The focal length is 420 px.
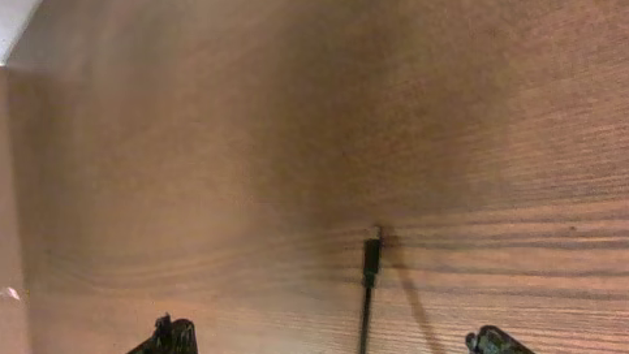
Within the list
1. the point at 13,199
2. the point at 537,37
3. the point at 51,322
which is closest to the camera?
the point at 537,37

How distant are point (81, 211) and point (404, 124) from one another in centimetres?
49.0

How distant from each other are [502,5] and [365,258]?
13.9cm

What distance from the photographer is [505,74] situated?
0.18 m

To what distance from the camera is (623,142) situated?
0.15 meters

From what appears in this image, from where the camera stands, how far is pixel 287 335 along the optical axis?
0.924 feet

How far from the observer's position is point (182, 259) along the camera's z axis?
377 mm

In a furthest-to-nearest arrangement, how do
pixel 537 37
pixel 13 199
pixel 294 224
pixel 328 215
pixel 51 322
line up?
1. pixel 13 199
2. pixel 51 322
3. pixel 294 224
4. pixel 328 215
5. pixel 537 37

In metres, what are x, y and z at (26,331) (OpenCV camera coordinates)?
(-0.501, 0.270, 0.753)

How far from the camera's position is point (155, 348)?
7.7 centimetres

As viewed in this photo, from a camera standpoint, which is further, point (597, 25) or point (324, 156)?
point (324, 156)

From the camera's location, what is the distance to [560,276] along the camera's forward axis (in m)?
0.16

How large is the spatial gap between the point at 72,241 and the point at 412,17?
554 millimetres

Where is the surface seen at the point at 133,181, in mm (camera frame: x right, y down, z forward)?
(-186, 5, 445)

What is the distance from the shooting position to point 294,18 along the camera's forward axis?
272mm

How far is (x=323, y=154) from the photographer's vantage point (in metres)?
0.26

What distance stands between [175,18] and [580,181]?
1.126 ft

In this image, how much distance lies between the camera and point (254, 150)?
302 millimetres

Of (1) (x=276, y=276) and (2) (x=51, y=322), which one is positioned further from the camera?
(2) (x=51, y=322)

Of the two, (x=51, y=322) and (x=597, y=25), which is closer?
(x=597, y=25)

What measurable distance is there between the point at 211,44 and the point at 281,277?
18.9 centimetres

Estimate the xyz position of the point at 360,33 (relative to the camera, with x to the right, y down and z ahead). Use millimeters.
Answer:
(25, -79, 235)

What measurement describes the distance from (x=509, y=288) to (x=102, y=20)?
0.50m
